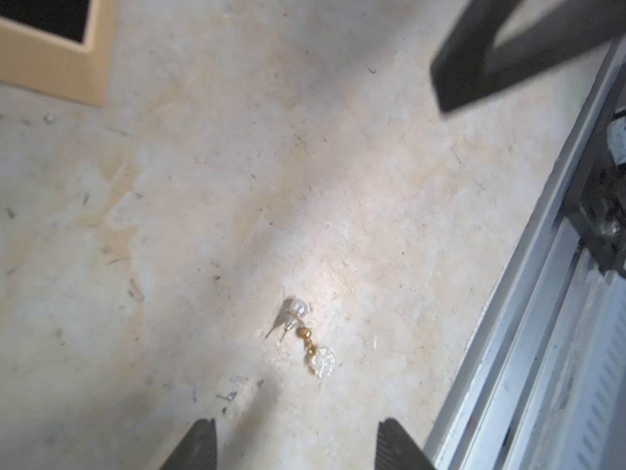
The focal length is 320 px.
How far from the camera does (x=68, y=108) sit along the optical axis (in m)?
0.104

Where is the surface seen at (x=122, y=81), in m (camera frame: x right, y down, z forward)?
(-0.070, -0.053, 0.114)

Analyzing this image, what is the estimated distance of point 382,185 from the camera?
17.2cm

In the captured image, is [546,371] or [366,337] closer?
[366,337]

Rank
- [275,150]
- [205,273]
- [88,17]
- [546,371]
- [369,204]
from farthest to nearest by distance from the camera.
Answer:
1. [546,371]
2. [369,204]
3. [275,150]
4. [205,273]
5. [88,17]

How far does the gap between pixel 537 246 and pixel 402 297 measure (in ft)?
0.432

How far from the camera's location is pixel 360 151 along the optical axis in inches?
6.57

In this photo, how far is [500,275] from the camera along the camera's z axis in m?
0.211

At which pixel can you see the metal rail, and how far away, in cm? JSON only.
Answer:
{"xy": [510, 390], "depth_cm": 19.7}

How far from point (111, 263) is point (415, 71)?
188mm

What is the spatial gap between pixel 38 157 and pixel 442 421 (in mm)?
206

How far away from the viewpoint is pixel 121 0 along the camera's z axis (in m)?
0.118

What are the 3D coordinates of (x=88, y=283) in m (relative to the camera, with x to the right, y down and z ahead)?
(-0.074, 0.015, 0.099)

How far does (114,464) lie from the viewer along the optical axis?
9.4 cm

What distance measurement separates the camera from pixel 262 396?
0.399ft

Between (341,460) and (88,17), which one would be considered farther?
(341,460)

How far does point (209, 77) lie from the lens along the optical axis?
0.131 meters

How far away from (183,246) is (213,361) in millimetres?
42
